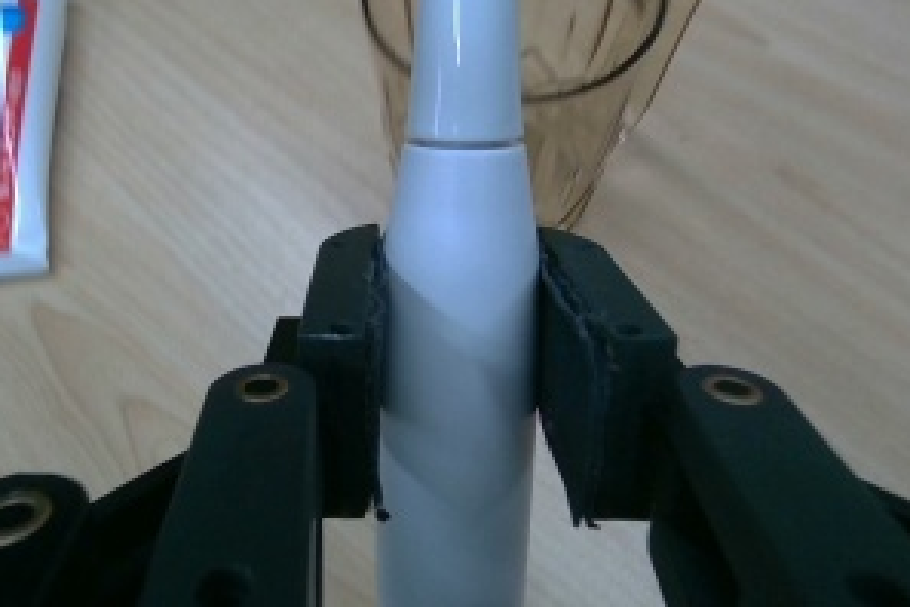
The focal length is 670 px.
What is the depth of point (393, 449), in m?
0.10
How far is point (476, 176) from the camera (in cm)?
8.7
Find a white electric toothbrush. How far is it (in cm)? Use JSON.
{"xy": [464, 231], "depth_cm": 8.7}
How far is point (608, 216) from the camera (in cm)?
24.7
